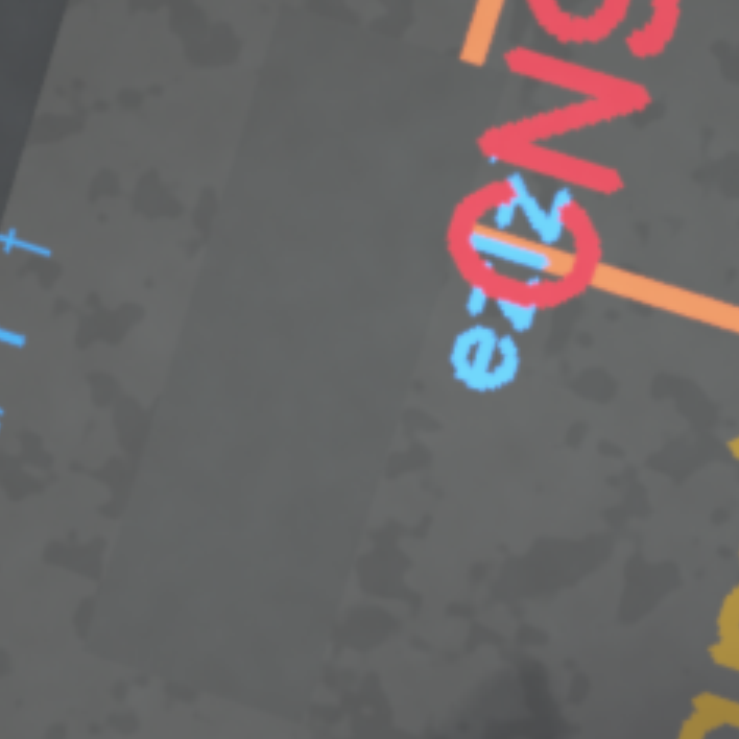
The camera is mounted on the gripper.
the spot at pixel (552,615) camera range:
14 centimeters
depth of the spot at pixel (108,214):
16 centimeters
the spot at pixel (546,283) camera depth:
15 centimeters
the spot at pixel (546,283) to the spot at pixel (108,214) straight line:
6 centimeters
depth reading for the spot at pixel (86,430):
16 centimeters
the spot at pixel (136,681) observed depth:
15 centimeters
direct distance the spot at pixel (86,430)–the spot at pixel (552,615):
7 centimeters
